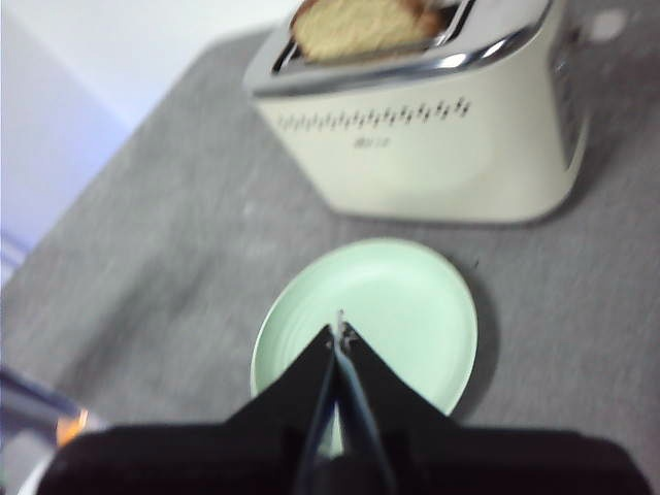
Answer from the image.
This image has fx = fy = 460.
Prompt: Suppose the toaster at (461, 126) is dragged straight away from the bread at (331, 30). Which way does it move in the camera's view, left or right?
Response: Right.

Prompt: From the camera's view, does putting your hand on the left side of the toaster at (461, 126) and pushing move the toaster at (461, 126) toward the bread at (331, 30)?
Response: No.

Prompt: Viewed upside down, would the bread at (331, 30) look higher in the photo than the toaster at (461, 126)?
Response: No.

